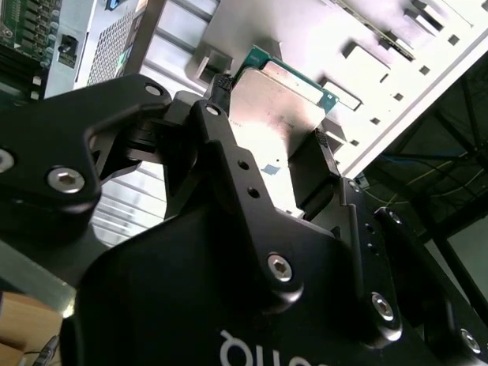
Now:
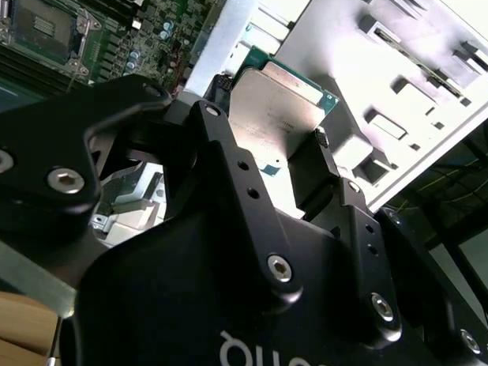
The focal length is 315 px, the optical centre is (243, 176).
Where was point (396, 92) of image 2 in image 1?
[345, 56]
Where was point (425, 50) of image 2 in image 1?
[374, 10]
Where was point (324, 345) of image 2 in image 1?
on the gripper
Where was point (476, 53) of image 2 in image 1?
[425, 9]
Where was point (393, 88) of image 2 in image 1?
[343, 52]
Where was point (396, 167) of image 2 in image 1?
[357, 143]
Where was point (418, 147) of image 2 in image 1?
[378, 121]
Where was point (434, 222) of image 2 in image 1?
[423, 216]
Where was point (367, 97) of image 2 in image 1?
[317, 62]
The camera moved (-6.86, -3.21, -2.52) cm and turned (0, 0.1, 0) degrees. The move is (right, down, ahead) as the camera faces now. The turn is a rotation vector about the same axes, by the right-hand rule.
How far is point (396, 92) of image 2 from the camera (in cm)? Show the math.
Same point in image 1: (345, 56)
Lens distortion: small
With the camera's turn undone = (345, 56) rotated by (0, -0.1, 0) degrees = (344, 56)
Shift in x = 344 - 396 = -52 px
Pixels from centre = 344 - 243 = 101 px
Depth = (focal length * move right - pixels from centre * move ahead) / shift = (315 * (-6.86) - 101 * (-2.52)) / (-52) = (-2160.9 - (-254.52)) / (-52) = -1906.38 / (-52) = 36.7 cm
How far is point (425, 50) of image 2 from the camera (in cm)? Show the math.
Same point in image 1: (374, 10)
Lens distortion: small
With the camera's turn undone = (374, 10) rotated by (0, -0.1, 0) degrees = (373, 10)
Shift in x = 373 - 425 = -52 px
Pixels from centre = 373 - 243 = 130 px
Depth = (focal length * move right - pixels from centre * move ahead) / shift = (315 * (-6.86) - 130 * (-2.52)) / (-52) = (-2160.9 - (-327.6)) / (-52) = -1833.3 / (-52) = 35.3 cm
